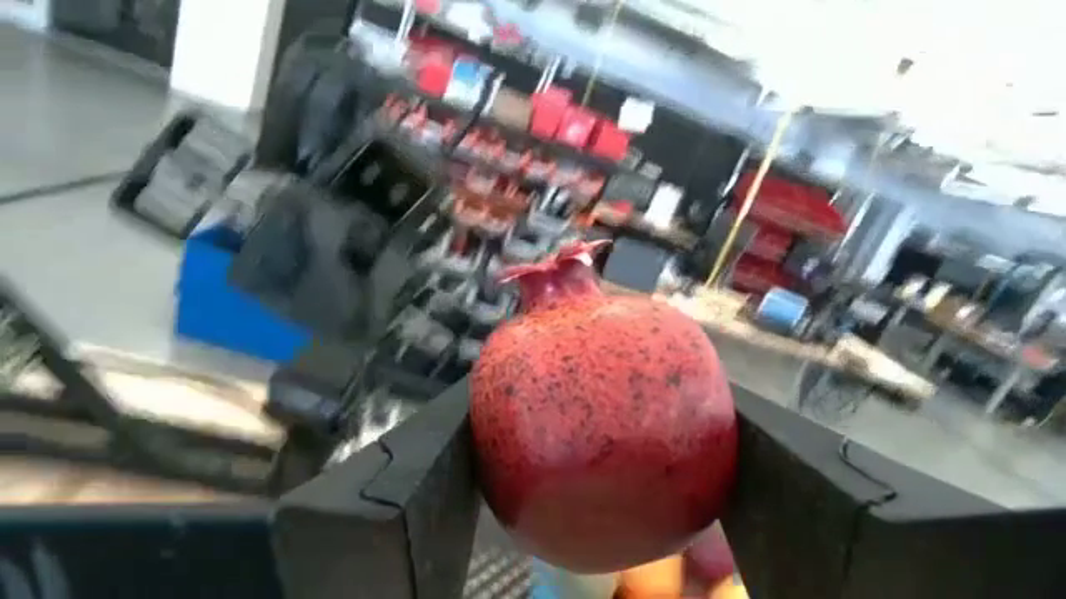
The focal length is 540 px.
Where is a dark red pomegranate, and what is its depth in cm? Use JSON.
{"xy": [605, 416], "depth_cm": 7.6}
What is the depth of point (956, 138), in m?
4.440
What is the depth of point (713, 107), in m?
4.611
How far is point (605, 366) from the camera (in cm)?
7.9
